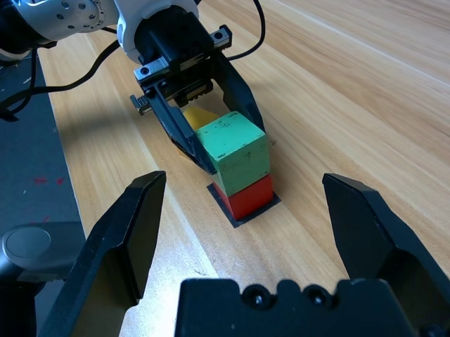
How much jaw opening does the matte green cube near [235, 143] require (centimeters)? 4.3cm
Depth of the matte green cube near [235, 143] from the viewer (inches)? 7.9in
